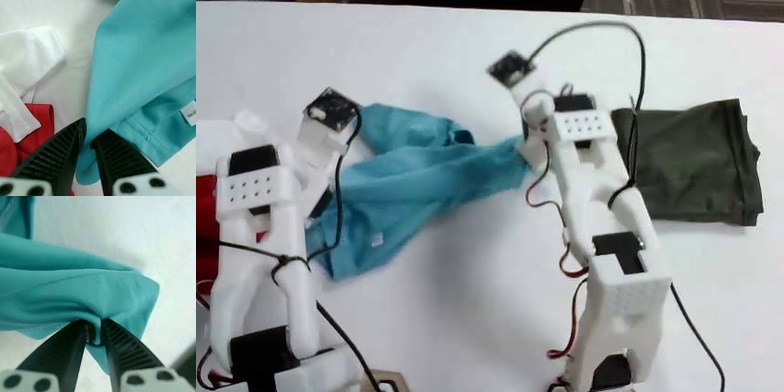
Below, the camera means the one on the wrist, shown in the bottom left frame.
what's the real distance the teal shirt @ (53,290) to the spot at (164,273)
Roughly 0.090 metres.

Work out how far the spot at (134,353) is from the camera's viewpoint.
The depth is 0.090 metres.

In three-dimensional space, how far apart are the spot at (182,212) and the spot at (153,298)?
Just about 0.070 metres.

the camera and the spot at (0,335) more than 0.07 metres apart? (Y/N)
Y.

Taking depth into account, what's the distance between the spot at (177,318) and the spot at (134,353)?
I'd say 0.089 metres.

